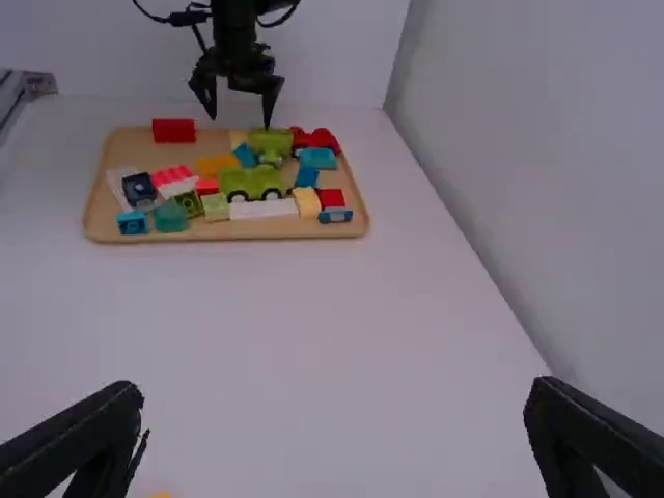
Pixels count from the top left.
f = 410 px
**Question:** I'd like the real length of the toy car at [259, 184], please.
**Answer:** Around 8.7 centimeters.

